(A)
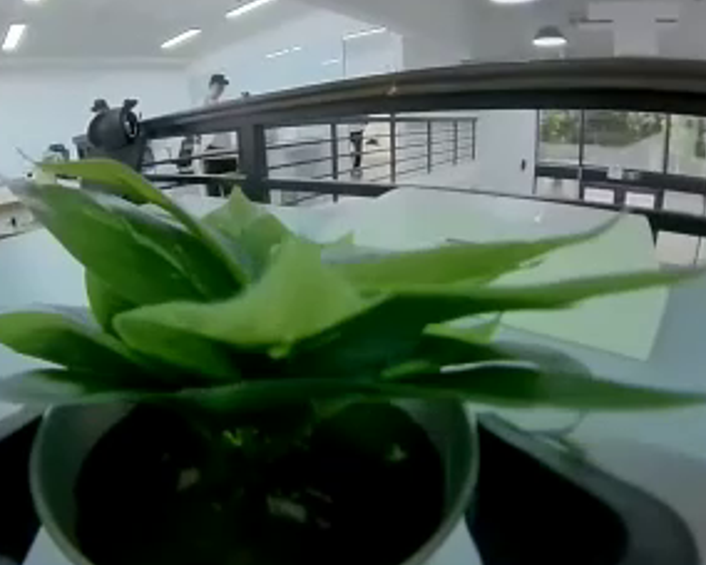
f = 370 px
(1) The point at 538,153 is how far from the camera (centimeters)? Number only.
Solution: 678.8
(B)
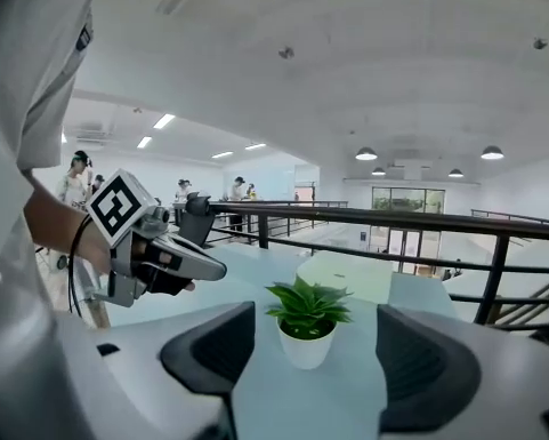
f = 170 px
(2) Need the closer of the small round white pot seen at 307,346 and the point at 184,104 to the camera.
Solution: small round white pot seen at 307,346
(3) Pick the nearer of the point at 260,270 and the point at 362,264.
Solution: point at 362,264
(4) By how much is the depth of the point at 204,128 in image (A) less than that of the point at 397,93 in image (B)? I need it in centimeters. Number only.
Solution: 155.1
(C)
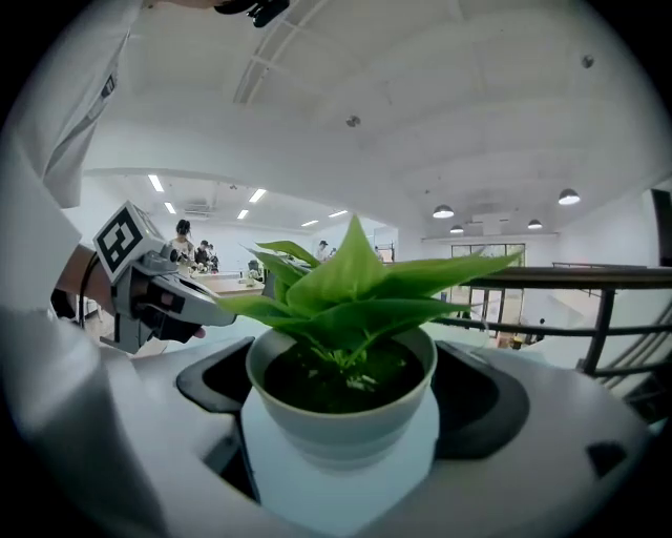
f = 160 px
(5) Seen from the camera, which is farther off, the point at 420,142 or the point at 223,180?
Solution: point at 420,142
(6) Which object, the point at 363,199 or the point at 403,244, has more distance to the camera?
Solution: point at 403,244
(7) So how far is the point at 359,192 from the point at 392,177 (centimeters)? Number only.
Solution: 145.9
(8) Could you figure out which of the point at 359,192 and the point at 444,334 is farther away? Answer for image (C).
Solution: point at 359,192
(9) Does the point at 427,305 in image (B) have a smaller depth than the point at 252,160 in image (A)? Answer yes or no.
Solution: Yes.
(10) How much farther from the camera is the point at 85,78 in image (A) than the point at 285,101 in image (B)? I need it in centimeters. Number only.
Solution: 160.5
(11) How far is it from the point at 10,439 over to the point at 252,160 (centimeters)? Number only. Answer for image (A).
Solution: 98.4
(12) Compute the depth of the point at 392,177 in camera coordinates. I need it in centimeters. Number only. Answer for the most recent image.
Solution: 404.8
